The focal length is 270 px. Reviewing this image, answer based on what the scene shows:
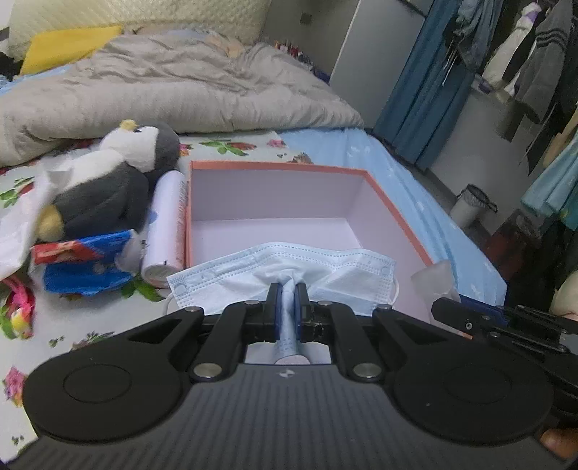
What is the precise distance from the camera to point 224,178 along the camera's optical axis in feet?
1.286

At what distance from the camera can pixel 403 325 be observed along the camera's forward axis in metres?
0.085

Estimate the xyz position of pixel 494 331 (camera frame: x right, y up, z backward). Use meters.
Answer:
(0.124, -0.062, -0.119)

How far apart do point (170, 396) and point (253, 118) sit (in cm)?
68.3

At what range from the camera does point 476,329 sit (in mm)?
131

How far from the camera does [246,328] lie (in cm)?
9.1

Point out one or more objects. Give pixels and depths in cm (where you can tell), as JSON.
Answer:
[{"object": "light blue face mask", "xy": [325, 273], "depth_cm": 17.1}, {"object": "open box", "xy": [275, 170], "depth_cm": 41.2}, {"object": "plush penguin", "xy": [116, 181], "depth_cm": 32.4}, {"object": "bin", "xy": [470, 206], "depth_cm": 163.9}, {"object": "grey duvet", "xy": [163, 90], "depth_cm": 53.3}, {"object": "pink toy", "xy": [18, 307]}]

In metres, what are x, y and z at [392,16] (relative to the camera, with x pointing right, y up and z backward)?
(0.748, 1.518, -1.391)

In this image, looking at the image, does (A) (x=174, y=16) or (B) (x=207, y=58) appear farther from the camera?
(A) (x=174, y=16)

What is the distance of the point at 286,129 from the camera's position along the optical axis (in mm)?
735

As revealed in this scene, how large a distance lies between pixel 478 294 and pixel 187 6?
1.981 m

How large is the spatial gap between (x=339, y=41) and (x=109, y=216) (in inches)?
71.99

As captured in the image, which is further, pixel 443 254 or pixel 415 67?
pixel 415 67

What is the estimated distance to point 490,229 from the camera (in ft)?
5.619

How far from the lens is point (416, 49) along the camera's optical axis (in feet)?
5.506

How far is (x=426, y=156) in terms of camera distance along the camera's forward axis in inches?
79.16

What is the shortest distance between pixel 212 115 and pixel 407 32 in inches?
76.34

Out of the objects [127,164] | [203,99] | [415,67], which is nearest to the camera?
[127,164]
